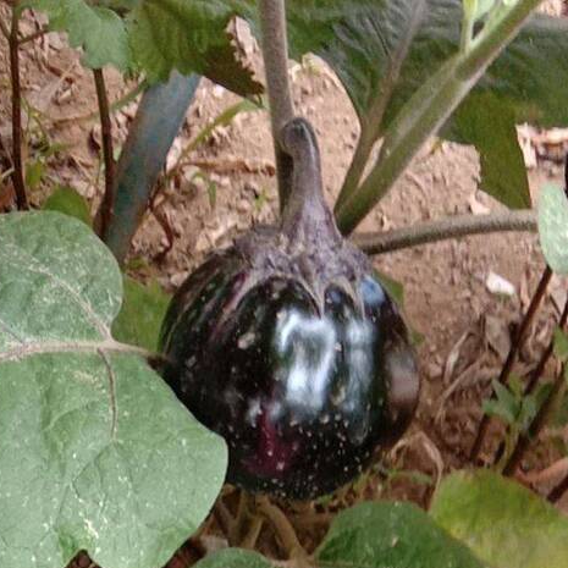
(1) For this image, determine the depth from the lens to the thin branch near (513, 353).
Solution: Somewhere near 0.860 m.
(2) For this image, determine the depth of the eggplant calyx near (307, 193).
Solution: Somewhere near 0.601 m.
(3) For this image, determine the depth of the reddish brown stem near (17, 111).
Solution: Somewhere near 0.825 m.
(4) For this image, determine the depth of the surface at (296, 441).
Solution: Somewhere near 0.606 m.
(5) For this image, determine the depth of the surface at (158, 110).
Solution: Somewhere near 0.796 m.
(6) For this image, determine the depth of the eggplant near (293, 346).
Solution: Somewhere near 0.595 m.
